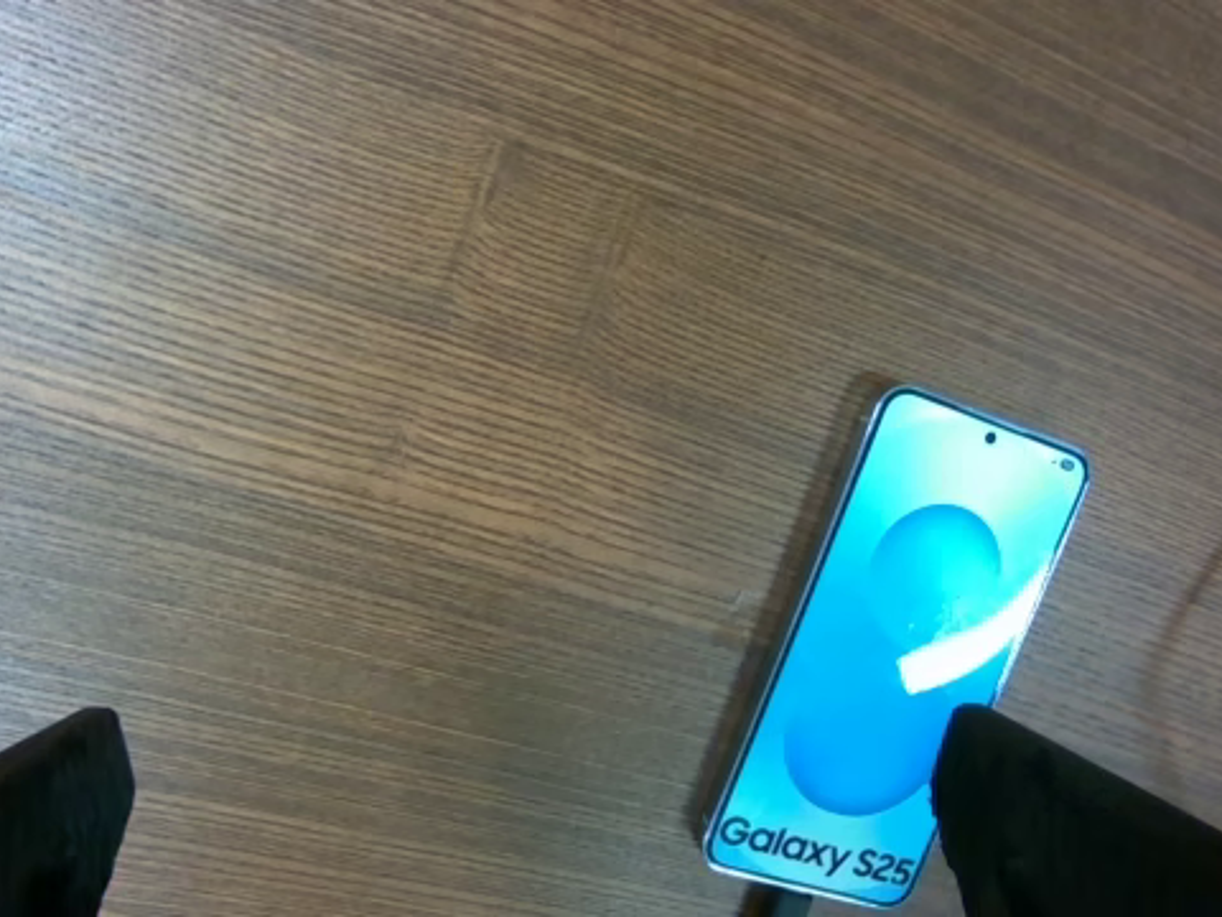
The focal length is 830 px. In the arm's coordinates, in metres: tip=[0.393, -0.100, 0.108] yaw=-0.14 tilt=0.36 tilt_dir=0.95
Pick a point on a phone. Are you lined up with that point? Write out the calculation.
Phone: pixel (961, 497)
Spot straight below the gripper: (452, 525)
Offset right in the image ≈ 0.143 m
Offset up in the image ≈ 0.005 m
Image right, in the arm's axes = (cos(yaw), sin(yaw)) = (cos(-0.14), sin(-0.14)) = (0.990, -0.140)
Image up, in the arm's axes = (-sin(yaw), cos(yaw)) = (0.140, 0.990)
Move = offset right × image right + offset up × image up = 0.143 × (0.990, -0.140) + 0.005 × (0.140, 0.990) = (0.142, -0.015) m
New position = tip + move = (0.393, -0.100) + (0.142, -0.015) = (0.535, -0.115) m
Distance to move = √(0.142² + (-0.015)²) = 0.143 m
Lined up (within 0.02 m)? 0.143 ≥ 0.02, so no
